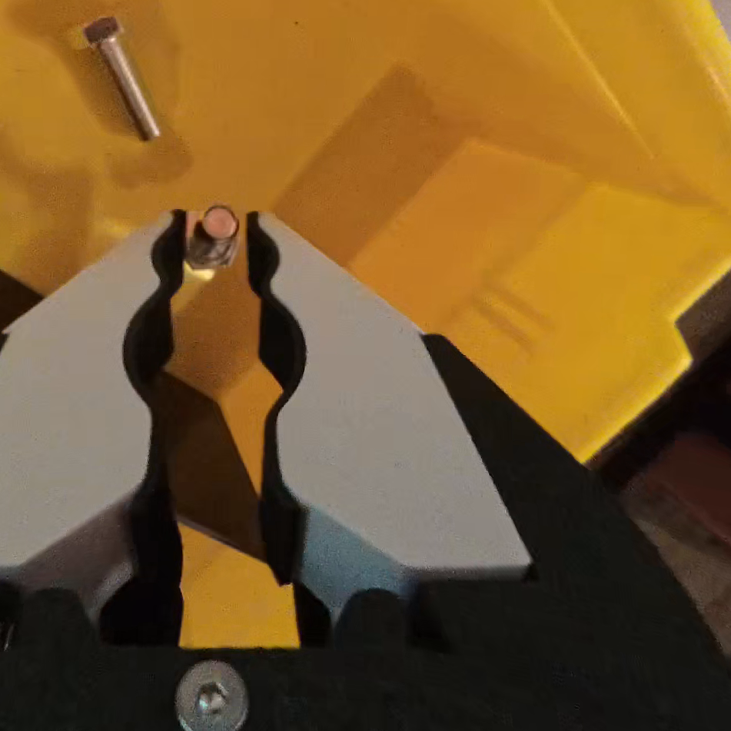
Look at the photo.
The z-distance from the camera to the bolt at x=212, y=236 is 12.8 cm.
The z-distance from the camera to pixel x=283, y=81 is 18.6 cm.
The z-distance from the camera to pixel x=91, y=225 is 18.3 cm.
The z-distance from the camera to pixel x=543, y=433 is 8.9 cm.
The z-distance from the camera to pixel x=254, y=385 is 23.5 cm.
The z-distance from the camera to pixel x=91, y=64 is 15.8 cm.
